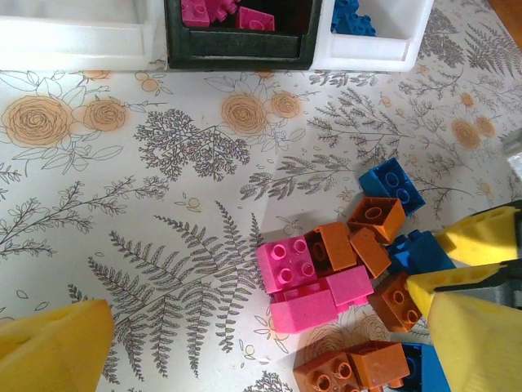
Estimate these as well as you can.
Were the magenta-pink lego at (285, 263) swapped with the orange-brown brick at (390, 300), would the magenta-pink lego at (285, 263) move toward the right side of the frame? yes
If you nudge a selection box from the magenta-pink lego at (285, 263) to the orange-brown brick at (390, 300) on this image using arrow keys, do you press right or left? right
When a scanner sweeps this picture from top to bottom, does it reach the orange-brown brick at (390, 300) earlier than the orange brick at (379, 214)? no
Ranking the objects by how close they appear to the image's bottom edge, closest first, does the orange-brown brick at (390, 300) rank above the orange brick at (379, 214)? yes
